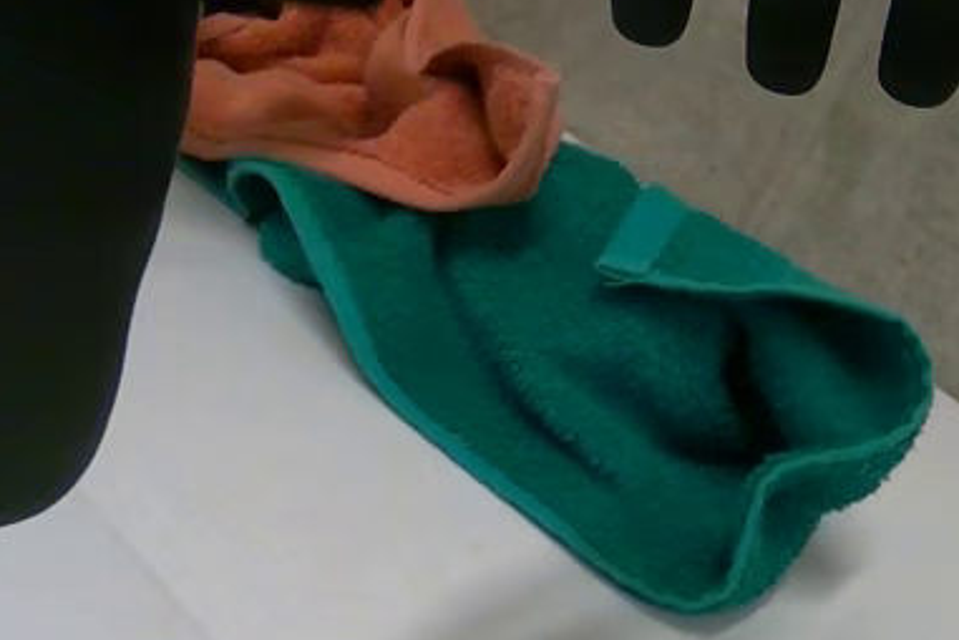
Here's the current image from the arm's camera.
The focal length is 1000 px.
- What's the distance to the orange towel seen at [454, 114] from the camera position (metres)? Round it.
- 0.39 metres.
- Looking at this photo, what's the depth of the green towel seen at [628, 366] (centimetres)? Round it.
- 36 centimetres.
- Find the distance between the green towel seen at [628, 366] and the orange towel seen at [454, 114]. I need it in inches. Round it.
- 5 inches.
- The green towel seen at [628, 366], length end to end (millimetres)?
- 257 millimetres.
